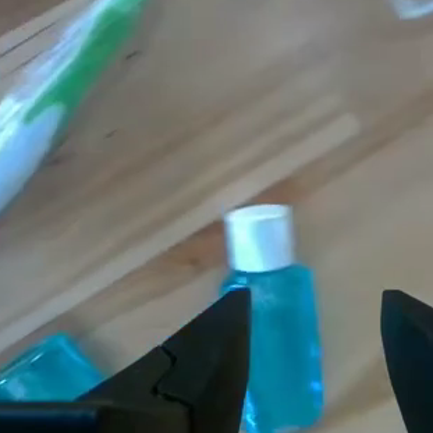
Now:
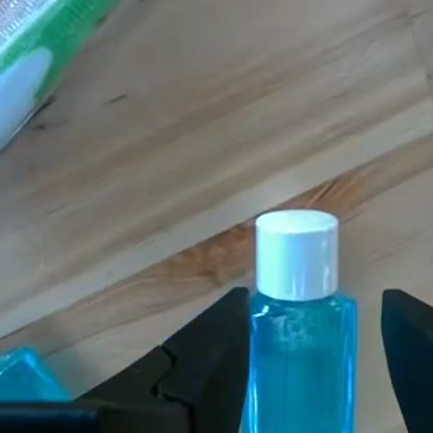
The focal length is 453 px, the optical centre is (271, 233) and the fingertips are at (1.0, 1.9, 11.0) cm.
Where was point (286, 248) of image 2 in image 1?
[253, 232]
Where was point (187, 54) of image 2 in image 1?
[164, 95]
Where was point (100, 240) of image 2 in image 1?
[108, 243]
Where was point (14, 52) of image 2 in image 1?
[37, 108]
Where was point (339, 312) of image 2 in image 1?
[299, 277]
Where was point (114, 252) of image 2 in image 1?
[119, 252]
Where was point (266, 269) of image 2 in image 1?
[238, 250]
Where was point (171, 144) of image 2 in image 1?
[157, 163]
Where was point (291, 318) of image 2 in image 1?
[261, 285]
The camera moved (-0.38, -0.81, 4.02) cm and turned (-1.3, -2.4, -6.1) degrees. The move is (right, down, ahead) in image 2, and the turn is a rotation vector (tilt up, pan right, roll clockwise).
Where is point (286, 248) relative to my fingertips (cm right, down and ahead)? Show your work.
Same point in image 1: (253, 232)
Lens distortion: small
Without the rotation = (253, 232) rotated by (1.3, 2.4, 6.1) degrees = (273, 221)
Disparity in y = 221 - 248 = -27 px
Pixels from centre = 221 - 233 = -12 px
Depth = (focal length · move down - pixels from centre · move ahead) / disparity = (453 · (-0.81) - (-12) · 4.02) / (-27) = (-366.93 - (-48.24)) / (-27) = -318.69 / (-27) = 11.8 cm
Right of the camera = (x - centre x) · depth / focal length = (286 - 271) · 11.8 / 453 = 0.4 cm
Down from the camera = (y - centre y) · depth / focal length = (248 - 233) · 11.8 / 453 = 0.4 cm
Offset = (right, down, depth) - fingertips = (0.4, 0.4, 11.8) - (1.0, 1.9, 11.0) = (-0.6, -1.5, 0.8) cm
Would the fingertips close on that exact spot? maybe
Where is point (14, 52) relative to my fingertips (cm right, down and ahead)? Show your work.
Same point in image 1: (37, 108)
Lens distortion: small
Without the rotation = (37, 108) rotated by (1.3, 2.4, 6.1) degrees = (74, 77)
Disparity in x = 74 - 14 = 60 px
Pixels from centre = 74 - 271 = -197 px
Depth = (focal length · move right - pixels from centre · move ahead) / disparity = (453 · (-0.38) - (-197) · 4.02) / 60 = (-172.14 - (-791.94)) / 60 = 619.8 / 60 = 10.3 cm
Right of the camera = (x - centre x) · depth / focal length = (14 - 271) · 10.3 / 453 = -5.8 cm
Down from the camera = (y - centre y) · depth / focal length = (52 - 233) · 10.3 / 453 = -4.1 cm
Offset = (right, down, depth) - fingertips = (-5.8, -4.1, 10.3) - (1.0, 1.9, 11.0) = (-6.8, -6.0, -0.7) cm
Would the fingertips close on that exact spot? no
